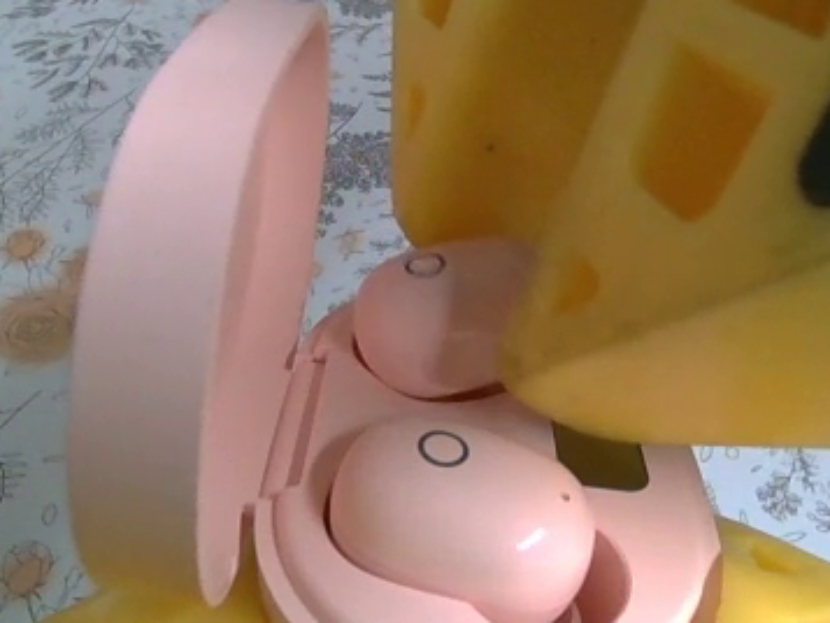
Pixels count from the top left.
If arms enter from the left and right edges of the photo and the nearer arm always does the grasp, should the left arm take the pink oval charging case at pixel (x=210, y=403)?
yes
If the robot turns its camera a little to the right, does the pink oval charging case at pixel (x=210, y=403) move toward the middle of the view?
no
